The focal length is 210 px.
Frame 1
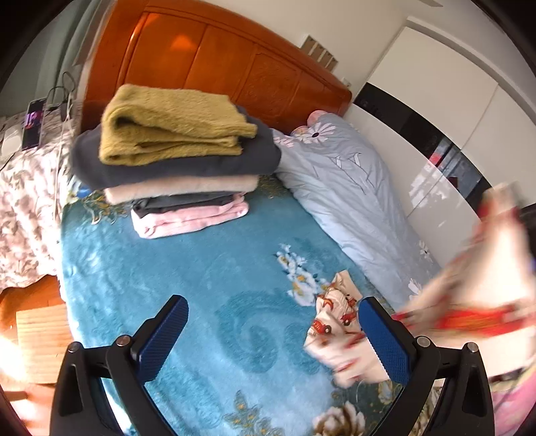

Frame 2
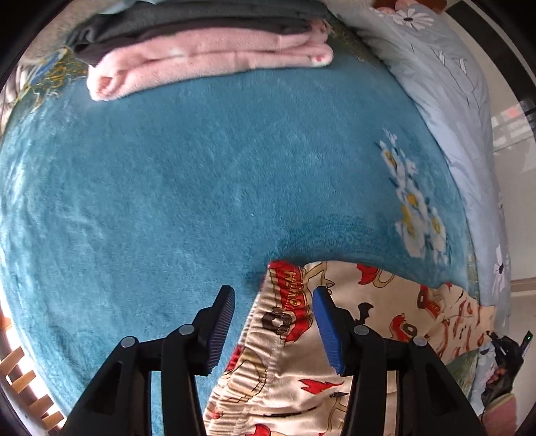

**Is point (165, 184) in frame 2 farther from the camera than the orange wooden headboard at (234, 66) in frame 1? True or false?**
false

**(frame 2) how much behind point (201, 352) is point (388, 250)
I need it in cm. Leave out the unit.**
14

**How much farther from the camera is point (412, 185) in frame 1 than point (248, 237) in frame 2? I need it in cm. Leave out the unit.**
136

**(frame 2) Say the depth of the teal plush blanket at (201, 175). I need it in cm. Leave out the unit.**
15

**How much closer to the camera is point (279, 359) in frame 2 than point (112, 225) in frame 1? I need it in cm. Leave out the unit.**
23

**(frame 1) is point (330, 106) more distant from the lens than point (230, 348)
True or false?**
true

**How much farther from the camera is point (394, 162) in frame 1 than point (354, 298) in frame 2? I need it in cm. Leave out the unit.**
140

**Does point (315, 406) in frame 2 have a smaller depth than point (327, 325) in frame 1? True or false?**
true

